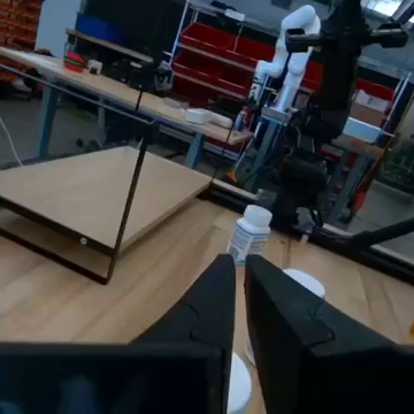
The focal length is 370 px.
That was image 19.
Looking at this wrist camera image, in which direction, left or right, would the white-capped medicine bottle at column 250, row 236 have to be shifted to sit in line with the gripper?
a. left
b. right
a
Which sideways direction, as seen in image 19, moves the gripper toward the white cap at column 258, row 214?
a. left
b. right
b
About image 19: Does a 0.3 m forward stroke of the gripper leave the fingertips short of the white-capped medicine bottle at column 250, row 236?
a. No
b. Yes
b
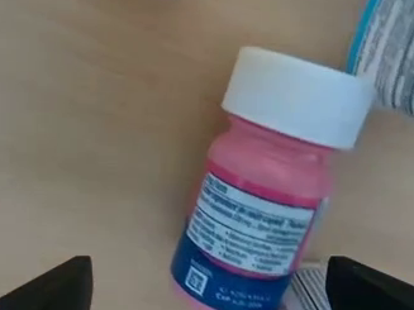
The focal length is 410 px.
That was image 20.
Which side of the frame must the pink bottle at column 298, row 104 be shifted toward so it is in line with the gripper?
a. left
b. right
a
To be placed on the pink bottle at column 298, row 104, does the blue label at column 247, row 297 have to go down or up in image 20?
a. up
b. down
a
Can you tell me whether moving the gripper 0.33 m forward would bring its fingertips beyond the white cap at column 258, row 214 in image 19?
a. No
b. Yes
a
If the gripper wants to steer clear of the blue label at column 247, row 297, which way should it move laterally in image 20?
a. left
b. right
a
